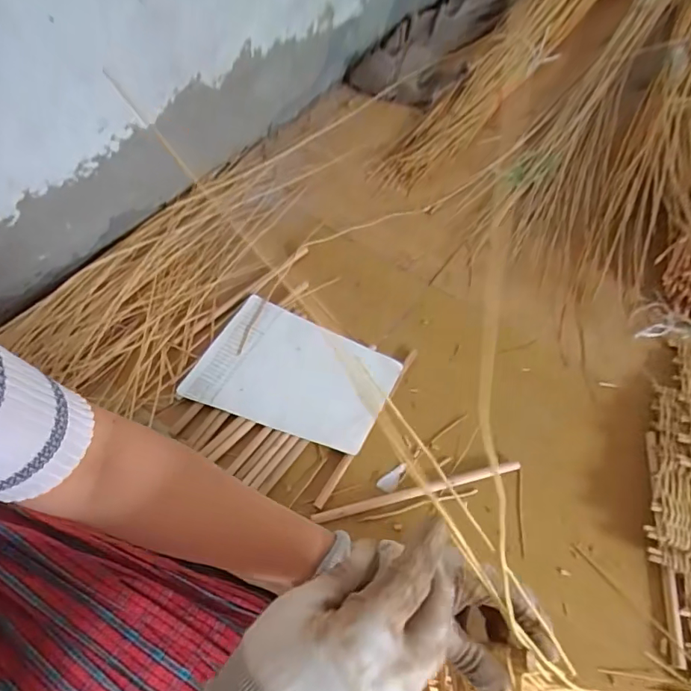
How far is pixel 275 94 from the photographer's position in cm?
119.6

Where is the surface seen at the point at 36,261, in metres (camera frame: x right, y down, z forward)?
(-0.595, -0.161, 0.890)

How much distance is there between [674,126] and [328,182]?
0.81 m

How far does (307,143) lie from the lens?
132.0 centimetres

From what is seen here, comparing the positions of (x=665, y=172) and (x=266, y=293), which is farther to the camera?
(x=665, y=172)

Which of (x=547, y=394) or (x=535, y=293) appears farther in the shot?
(x=535, y=293)

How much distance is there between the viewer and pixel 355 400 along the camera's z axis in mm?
895

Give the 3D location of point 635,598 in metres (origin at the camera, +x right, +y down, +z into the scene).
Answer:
(0.428, 0.380, 0.759)

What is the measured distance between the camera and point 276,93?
1194 millimetres

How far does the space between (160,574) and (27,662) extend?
0.11m

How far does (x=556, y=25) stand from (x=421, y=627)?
5.774 ft

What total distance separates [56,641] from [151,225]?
888 mm

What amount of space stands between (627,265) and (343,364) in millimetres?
648

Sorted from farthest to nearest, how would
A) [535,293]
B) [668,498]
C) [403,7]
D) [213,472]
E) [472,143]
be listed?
[403,7]
[472,143]
[535,293]
[668,498]
[213,472]

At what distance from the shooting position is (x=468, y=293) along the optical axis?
1079mm

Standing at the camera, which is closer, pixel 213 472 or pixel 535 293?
pixel 213 472

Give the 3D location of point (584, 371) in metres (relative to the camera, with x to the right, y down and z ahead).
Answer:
(0.452, 0.053, 0.992)

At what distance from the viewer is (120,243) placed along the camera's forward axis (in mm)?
1005

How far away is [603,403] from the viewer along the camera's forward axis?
956 millimetres

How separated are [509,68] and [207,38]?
0.89 metres

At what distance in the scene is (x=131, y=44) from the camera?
0.82m

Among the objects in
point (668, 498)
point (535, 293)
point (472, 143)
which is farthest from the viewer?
point (472, 143)

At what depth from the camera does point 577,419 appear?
3.076ft
